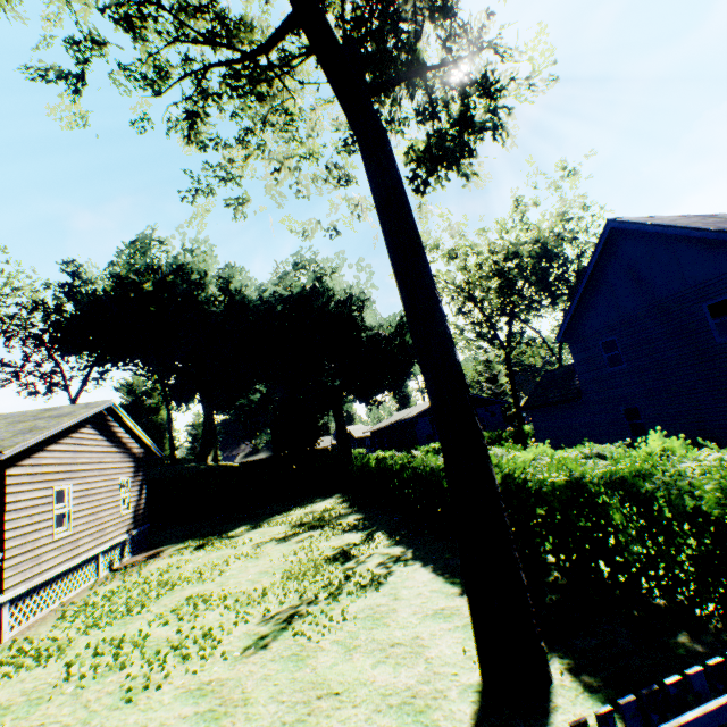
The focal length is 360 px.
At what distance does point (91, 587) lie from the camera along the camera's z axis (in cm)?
1232

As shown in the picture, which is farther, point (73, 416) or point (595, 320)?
point (595, 320)

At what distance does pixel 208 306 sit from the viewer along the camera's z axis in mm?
42656

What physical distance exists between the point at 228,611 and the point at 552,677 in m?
6.90

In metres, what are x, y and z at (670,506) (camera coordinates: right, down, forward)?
(3.75, 1.74, 4.44)

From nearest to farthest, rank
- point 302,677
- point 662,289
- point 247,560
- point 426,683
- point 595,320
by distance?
1. point 426,683
2. point 302,677
3. point 247,560
4. point 662,289
5. point 595,320

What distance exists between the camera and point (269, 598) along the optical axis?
868 centimetres

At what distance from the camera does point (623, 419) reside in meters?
18.5

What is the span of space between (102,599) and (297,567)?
5.87 meters

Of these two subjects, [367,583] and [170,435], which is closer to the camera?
[367,583]

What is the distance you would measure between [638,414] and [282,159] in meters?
19.5

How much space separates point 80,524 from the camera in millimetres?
12797

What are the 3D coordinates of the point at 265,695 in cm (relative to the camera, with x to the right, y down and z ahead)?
(-139, 469, 513)

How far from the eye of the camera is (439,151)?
8.85 meters

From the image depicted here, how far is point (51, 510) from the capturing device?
11.4 m

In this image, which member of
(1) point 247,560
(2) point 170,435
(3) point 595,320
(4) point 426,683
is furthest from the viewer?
(2) point 170,435

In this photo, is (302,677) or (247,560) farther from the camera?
(247,560)

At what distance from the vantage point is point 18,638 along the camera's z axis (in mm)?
9008

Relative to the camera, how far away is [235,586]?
32.2ft

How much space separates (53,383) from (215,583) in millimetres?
38681

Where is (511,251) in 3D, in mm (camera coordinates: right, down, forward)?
(14528, -10966, 35625)

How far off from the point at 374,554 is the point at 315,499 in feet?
48.4

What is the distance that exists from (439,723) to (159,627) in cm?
701
